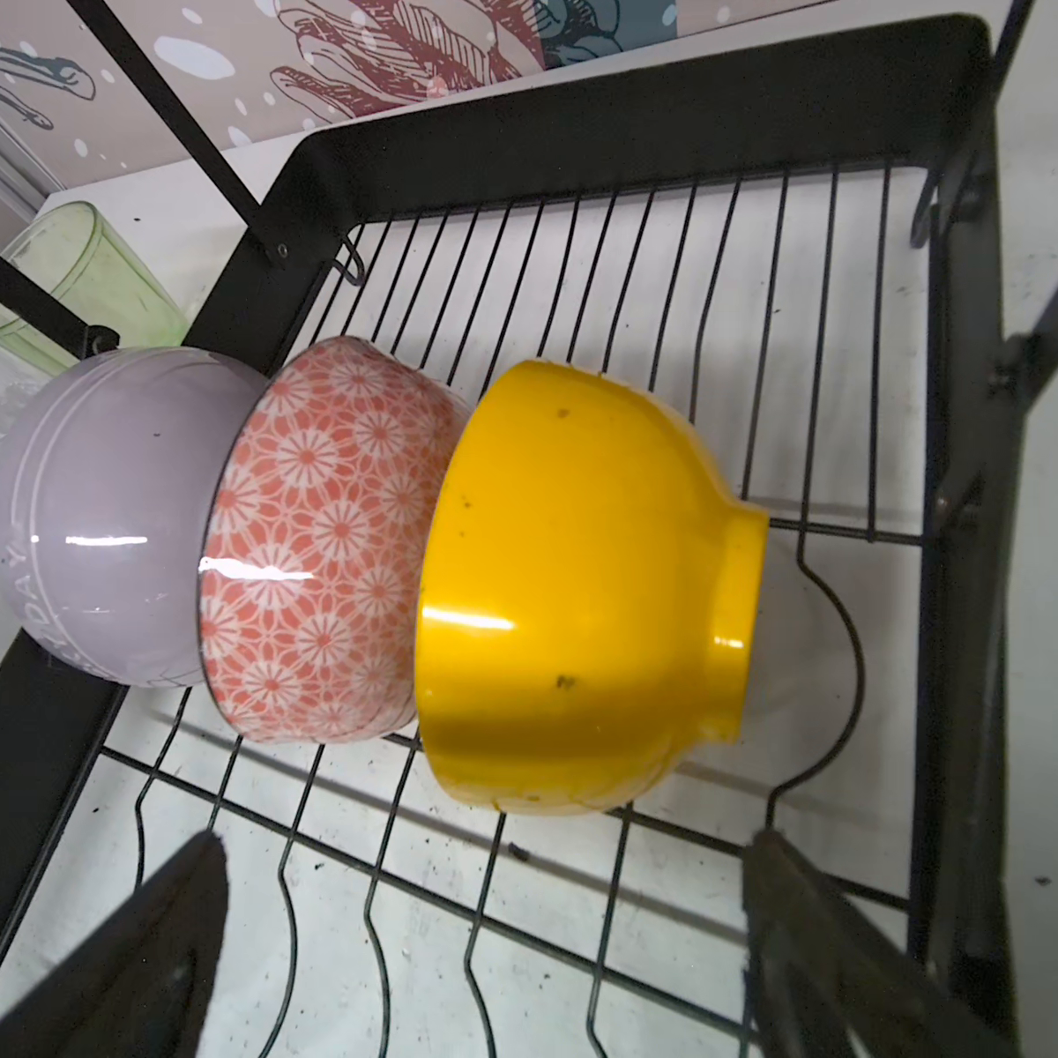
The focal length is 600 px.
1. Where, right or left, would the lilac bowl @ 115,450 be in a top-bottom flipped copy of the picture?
Left
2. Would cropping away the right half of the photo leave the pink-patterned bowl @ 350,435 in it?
Yes
